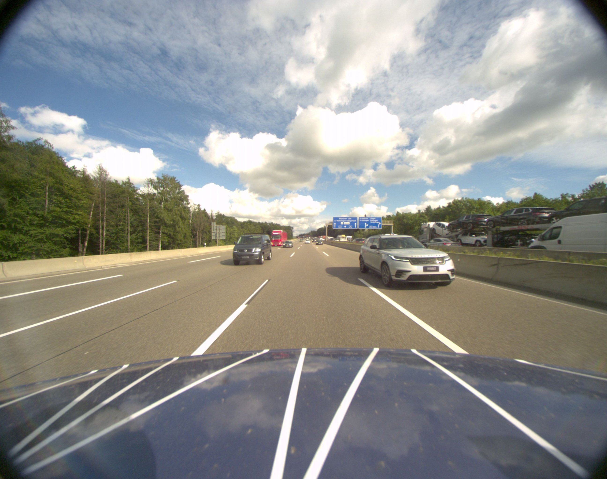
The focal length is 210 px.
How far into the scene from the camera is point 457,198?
53.5m

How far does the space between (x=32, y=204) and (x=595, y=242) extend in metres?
55.4

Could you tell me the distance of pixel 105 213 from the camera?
144 ft

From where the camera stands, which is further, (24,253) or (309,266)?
(24,253)

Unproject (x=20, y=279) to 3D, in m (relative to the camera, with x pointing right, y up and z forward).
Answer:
(-13.74, -1.81, 10.31)

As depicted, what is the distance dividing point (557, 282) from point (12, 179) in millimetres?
47748

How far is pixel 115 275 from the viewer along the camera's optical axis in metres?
11.5

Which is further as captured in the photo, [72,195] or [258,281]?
[72,195]

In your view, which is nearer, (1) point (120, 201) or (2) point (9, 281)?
(2) point (9, 281)

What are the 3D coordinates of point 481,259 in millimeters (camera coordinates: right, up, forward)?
(6554, -669, 7912)

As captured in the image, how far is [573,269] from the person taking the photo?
5714 mm

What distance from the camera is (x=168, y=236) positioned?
5604cm

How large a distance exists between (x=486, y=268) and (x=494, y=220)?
16.1 metres

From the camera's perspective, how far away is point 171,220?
54558 mm

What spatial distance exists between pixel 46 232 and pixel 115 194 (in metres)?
22.6

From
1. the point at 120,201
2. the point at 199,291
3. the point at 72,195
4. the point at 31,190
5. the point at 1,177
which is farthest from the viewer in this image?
the point at 120,201

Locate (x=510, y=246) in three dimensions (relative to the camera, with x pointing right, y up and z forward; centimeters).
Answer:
(1722, -41, 1784)

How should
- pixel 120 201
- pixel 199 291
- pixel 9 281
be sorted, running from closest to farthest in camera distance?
pixel 199 291 → pixel 9 281 → pixel 120 201

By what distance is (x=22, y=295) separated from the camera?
7353mm

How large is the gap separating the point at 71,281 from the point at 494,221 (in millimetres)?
29740

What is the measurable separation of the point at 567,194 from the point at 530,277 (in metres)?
95.7

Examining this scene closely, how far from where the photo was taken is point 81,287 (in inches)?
336

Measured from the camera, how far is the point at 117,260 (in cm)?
1581
